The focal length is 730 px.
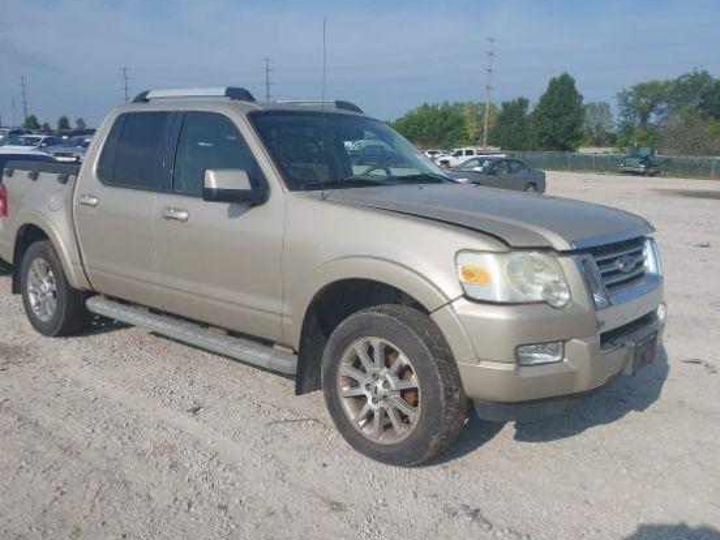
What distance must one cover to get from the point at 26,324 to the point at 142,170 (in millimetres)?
2467

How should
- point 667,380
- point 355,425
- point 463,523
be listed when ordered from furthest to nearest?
point 667,380 → point 355,425 → point 463,523

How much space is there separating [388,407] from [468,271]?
887 millimetres

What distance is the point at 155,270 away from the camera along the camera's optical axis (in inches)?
202

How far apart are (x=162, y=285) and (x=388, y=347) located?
1.97 metres

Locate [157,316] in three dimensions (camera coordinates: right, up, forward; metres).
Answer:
(-1.46, -0.33, 5.32)

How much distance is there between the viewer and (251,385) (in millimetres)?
5136

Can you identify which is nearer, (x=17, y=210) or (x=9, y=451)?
(x=9, y=451)

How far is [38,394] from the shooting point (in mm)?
4970

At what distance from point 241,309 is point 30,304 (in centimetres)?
281

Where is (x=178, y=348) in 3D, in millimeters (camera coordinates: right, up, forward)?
(-1480, -642, 6011)

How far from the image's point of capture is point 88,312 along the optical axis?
622cm

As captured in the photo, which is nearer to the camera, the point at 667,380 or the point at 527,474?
the point at 527,474

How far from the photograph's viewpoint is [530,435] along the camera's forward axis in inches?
171

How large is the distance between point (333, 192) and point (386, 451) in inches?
60.7

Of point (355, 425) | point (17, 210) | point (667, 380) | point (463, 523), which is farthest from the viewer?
point (17, 210)

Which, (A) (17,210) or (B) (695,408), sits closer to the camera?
(B) (695,408)

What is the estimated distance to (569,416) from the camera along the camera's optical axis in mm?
4606

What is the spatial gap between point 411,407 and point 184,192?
221cm

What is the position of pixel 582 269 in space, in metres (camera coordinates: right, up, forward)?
(1.10, 0.00, 3.61)

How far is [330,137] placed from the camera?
4.93m

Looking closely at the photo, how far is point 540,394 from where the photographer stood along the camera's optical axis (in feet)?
11.6

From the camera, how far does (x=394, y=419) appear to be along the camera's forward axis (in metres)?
3.85
